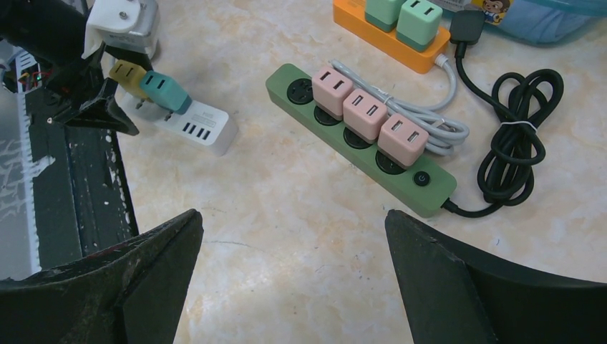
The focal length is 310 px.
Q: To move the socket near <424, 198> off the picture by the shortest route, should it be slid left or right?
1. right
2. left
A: 1
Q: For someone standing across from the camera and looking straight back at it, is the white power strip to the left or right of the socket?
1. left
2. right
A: 2
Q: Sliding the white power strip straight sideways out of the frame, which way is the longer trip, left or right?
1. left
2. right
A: 2
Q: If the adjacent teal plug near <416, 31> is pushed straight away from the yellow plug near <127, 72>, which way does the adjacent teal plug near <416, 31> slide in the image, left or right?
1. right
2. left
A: 1
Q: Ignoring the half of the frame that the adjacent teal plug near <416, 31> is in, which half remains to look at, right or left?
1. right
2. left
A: 2
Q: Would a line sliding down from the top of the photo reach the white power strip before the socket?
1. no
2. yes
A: 2
